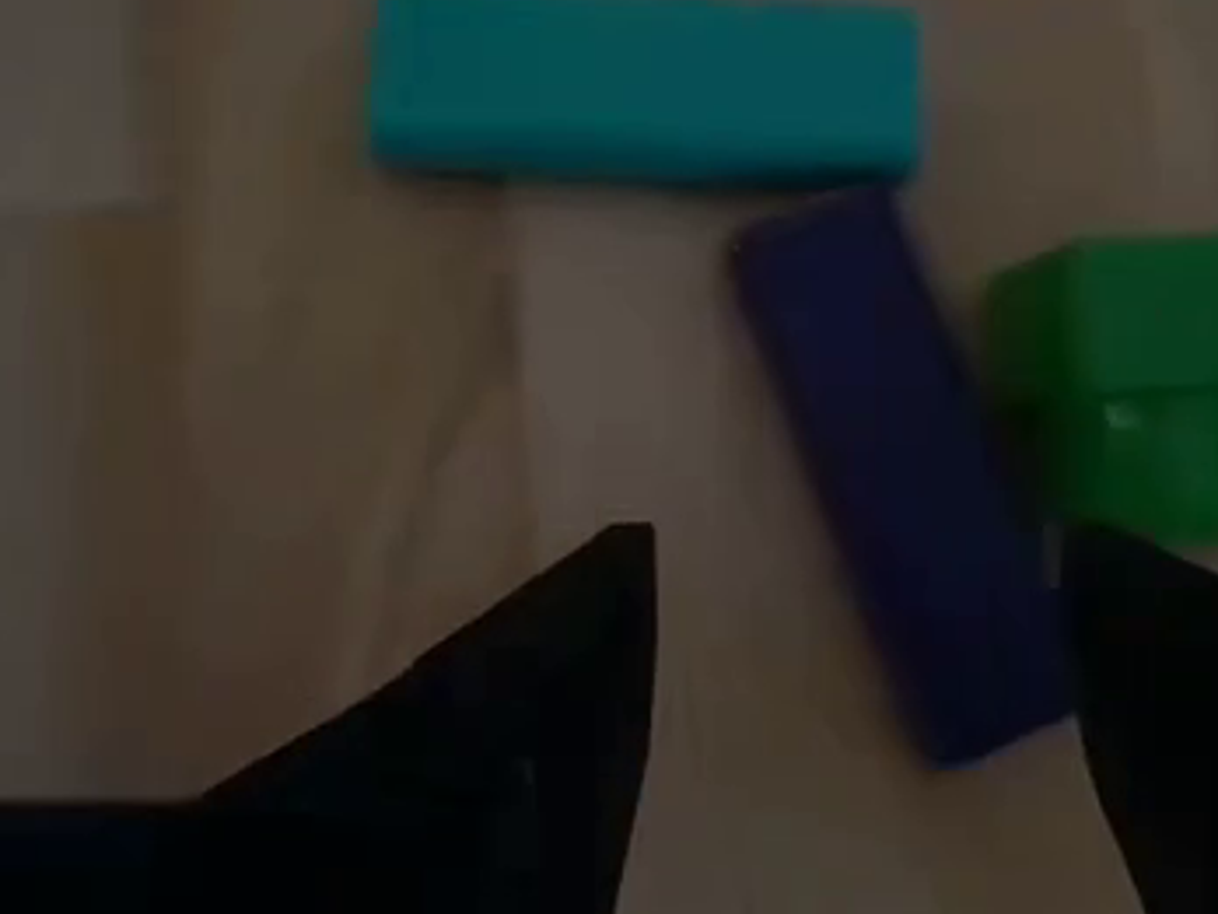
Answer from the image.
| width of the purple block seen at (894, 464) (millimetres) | 25 |
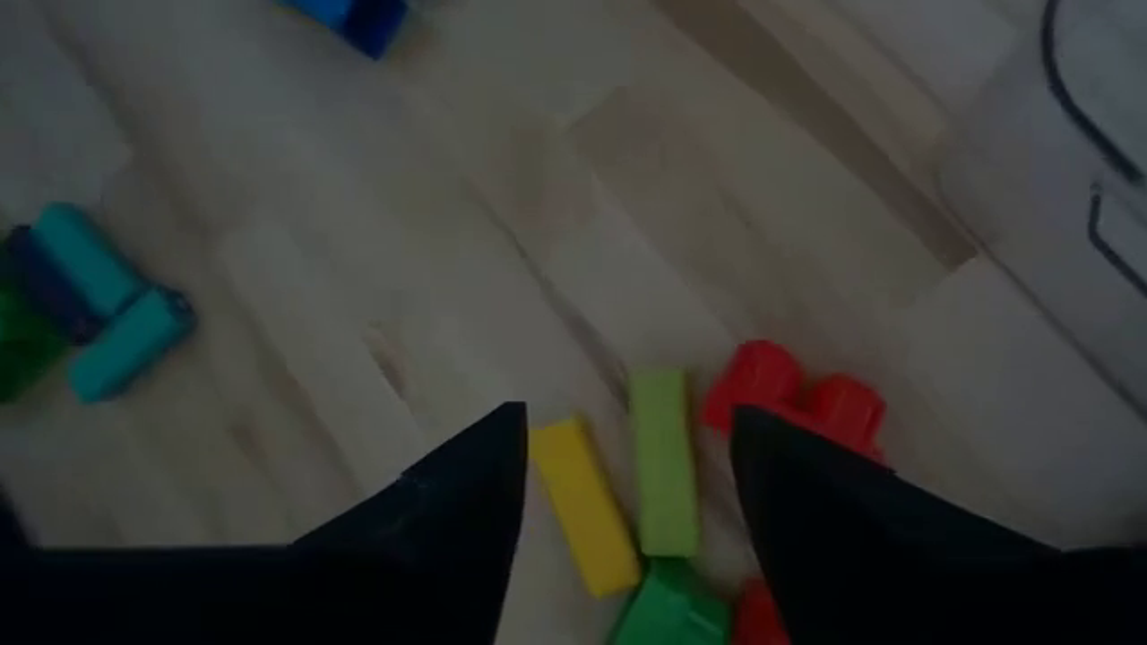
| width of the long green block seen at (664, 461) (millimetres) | 24 |
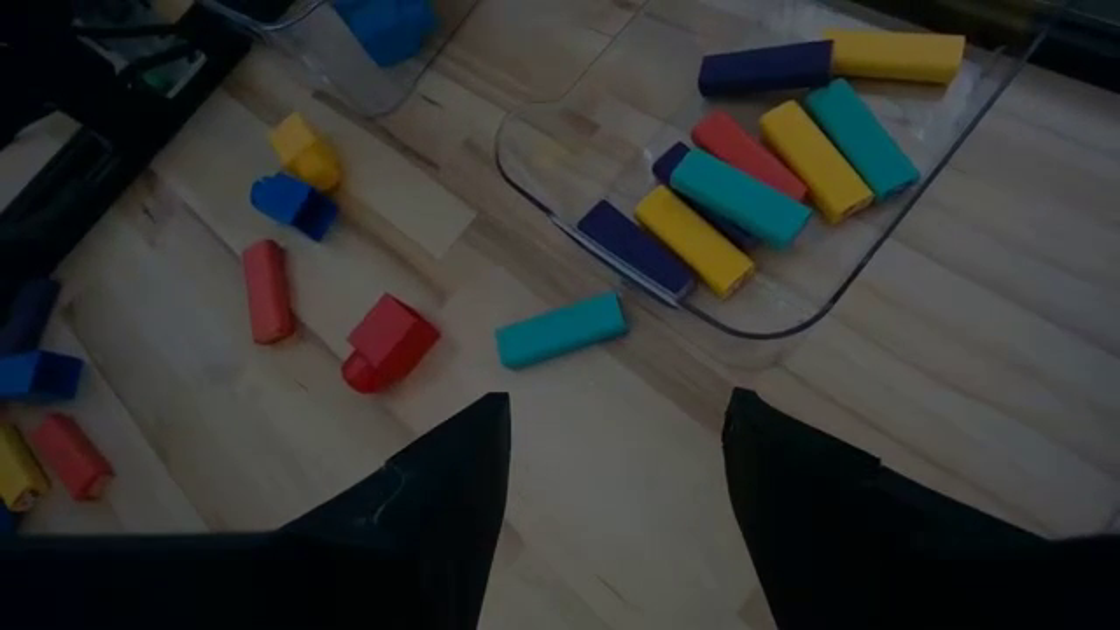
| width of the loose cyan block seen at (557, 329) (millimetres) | 27 |
